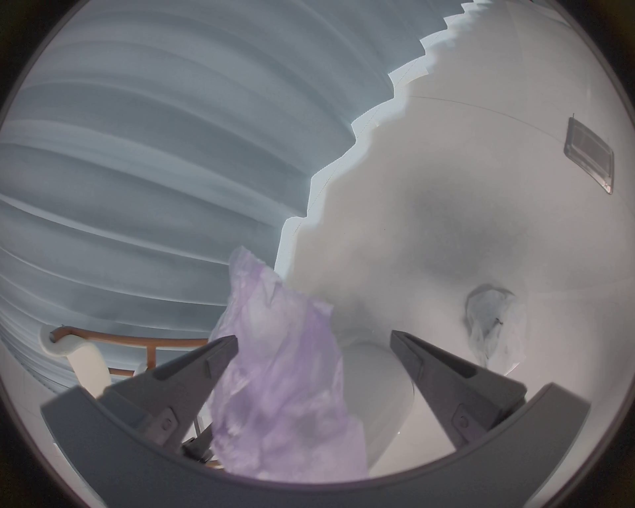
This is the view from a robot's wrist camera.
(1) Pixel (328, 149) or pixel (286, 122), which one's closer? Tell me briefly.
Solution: Pixel (286, 122) is closer.
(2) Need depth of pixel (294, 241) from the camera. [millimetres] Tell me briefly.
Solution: Roughly 539 millimeters.
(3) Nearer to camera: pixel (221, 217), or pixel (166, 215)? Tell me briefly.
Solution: Pixel (166, 215).
